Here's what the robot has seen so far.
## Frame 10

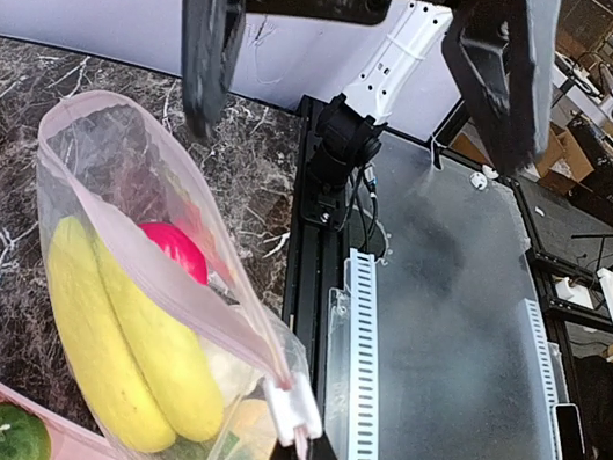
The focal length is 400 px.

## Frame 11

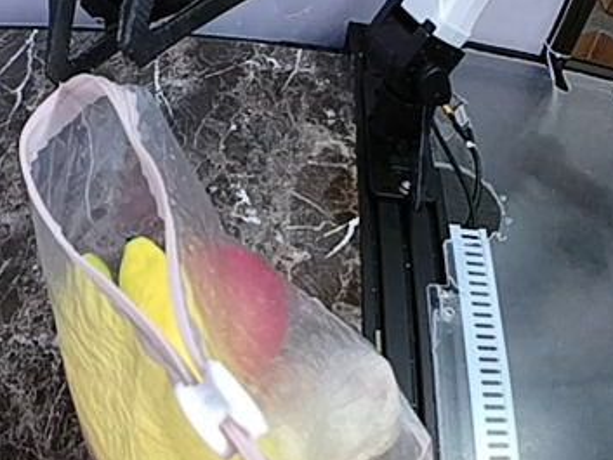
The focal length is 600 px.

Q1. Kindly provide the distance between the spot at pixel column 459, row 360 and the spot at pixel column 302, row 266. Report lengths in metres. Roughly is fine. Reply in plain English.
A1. Approximately 0.16 meters.

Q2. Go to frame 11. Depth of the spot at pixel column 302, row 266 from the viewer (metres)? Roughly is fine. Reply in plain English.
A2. Looks like 0.52 meters.

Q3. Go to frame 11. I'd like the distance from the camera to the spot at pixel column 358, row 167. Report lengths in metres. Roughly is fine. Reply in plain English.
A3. Close to 0.60 meters.

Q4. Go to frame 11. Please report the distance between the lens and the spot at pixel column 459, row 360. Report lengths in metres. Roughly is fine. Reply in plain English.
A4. Around 0.48 meters.

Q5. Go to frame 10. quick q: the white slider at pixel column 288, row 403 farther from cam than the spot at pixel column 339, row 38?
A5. no

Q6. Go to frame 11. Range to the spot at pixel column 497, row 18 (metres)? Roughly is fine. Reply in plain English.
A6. Roughly 0.75 meters.

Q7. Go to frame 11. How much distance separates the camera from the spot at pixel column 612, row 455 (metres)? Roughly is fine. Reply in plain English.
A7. Looks like 0.44 meters.

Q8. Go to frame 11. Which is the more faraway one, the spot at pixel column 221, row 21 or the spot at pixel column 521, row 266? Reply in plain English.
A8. It would be the spot at pixel column 221, row 21.

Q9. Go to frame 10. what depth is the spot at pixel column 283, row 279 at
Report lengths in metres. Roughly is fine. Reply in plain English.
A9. 0.49 meters.

